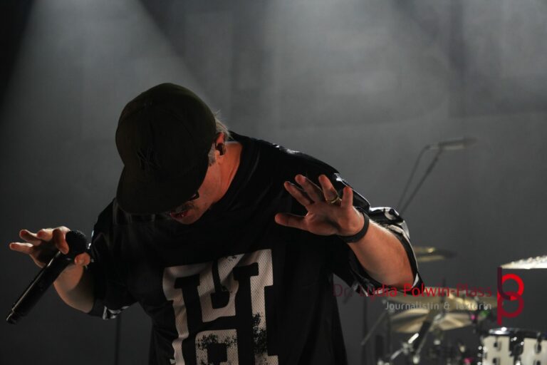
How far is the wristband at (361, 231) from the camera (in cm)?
309.0
